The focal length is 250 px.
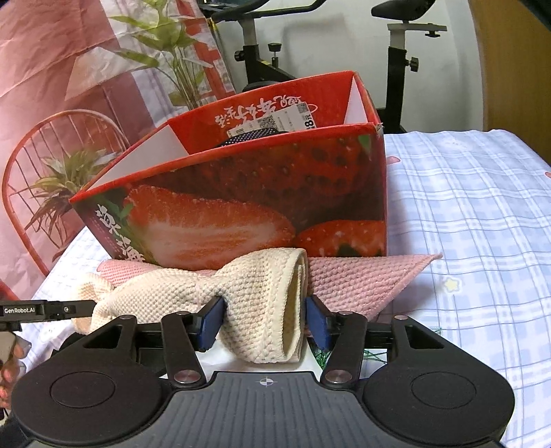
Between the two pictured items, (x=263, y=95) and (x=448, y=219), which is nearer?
(x=448, y=219)

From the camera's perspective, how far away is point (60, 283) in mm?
394

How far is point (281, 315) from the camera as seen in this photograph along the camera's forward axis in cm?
12.5

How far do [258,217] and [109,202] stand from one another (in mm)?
153

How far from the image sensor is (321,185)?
14.7cm

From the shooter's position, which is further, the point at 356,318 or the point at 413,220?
the point at 413,220

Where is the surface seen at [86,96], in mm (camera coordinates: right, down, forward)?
(-519, -425, 529)

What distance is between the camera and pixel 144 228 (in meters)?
0.229

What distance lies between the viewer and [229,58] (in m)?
1.059

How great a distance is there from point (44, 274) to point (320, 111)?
78.3 cm

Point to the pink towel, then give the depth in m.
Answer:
(362, 279), 0.158 m

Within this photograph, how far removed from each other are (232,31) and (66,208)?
3.803 ft

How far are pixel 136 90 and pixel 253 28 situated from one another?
0.610 m

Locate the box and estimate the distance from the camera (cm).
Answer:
(276, 193), 16.0 cm

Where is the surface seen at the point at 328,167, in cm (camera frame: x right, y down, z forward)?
(3.7, -4.1, 13.7)

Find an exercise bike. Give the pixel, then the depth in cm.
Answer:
(396, 52), 65.0 cm

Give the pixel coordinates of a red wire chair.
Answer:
[28, 165]

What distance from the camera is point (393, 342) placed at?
0.233ft

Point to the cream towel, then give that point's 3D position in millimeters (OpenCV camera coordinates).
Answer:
(262, 293), at (-1, 27, 133)

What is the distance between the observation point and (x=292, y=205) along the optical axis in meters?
0.163

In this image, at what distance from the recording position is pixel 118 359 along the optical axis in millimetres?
57

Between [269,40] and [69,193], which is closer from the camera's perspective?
[69,193]
